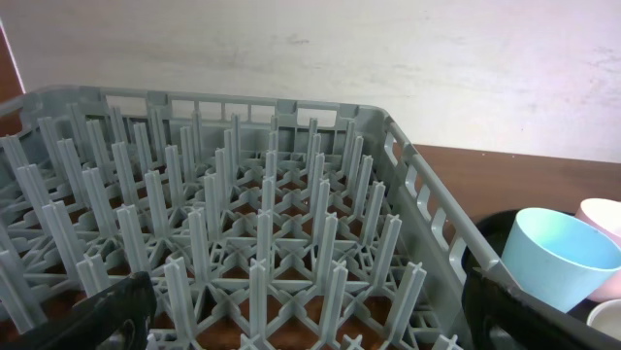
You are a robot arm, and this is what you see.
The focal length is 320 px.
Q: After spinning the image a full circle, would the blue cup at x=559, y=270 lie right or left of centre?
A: Right.
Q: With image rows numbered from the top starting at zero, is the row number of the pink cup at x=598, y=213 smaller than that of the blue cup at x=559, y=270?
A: Yes.
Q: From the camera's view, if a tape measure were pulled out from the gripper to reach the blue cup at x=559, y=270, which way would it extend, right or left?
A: Right.
